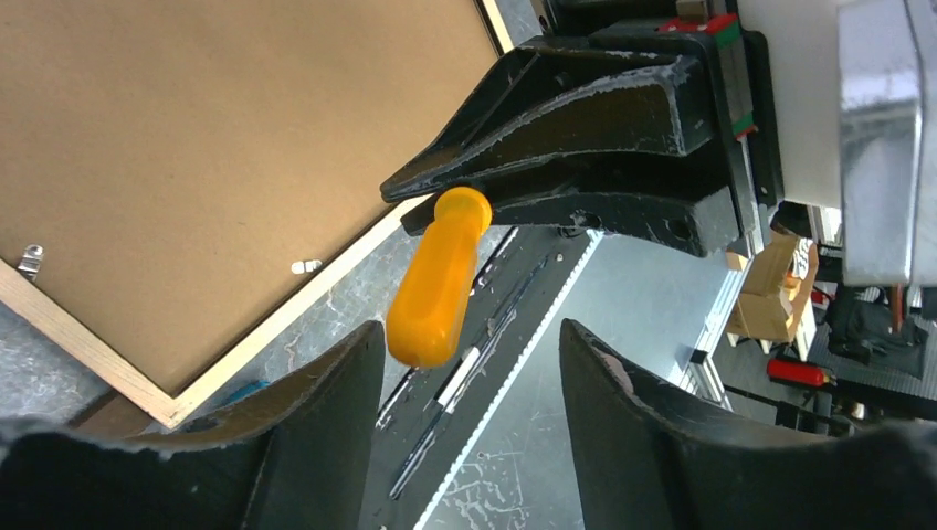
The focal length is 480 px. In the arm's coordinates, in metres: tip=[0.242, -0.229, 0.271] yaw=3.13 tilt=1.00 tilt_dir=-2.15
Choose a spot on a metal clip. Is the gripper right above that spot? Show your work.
Metal clip: pixel (33, 253)
Going straight down, the gripper lands at: (245, 268)
Error right in the image ≈ -0.111 m
Error up in the image ≈ 0.016 m
Image right, in the arm's axes = (cos(yaw), sin(yaw)) = (cos(3.13), sin(3.13)) = (-1.000, 0.012)
Image up, in the arm's axes = (-sin(yaw), cos(yaw)) = (-0.012, -1.000)
Move = error right × image right + error up × image up = -0.111 × (-1.000, 0.012) + 0.016 × (-0.012, -1.000) = (0.111, -0.017) m
New position = tip + move = (0.242, -0.229) + (0.111, -0.017) = (0.353, -0.246) m
Distance to move = √(0.111² + (-0.017)²) = 0.112 m
Lined up (within 0.02 m)? 0.112 ≥ 0.02, so no
